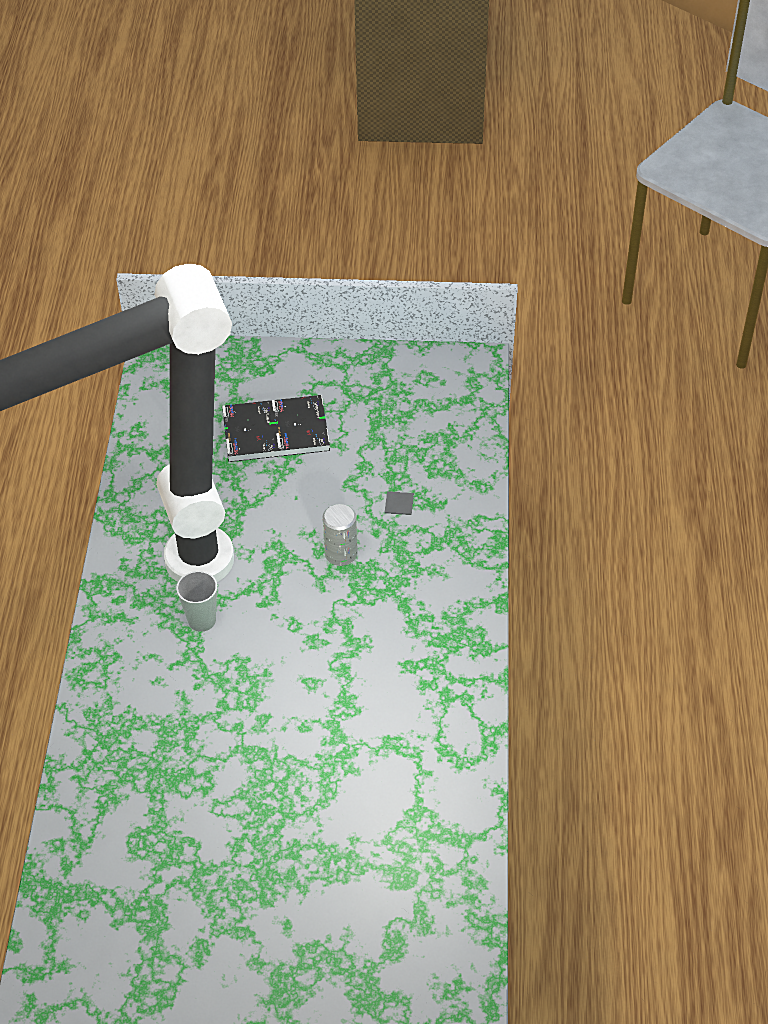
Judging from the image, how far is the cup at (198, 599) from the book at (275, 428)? 0.48 m
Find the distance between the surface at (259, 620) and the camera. 3.37 m
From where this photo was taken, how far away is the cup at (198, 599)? 3.36 m
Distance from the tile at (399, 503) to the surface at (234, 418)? 0.42 m
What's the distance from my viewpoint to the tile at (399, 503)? 3.55 m
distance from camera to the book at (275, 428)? 3.66 m
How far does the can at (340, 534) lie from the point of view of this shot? 3.37 m
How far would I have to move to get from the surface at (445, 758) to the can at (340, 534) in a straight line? 0.50 m
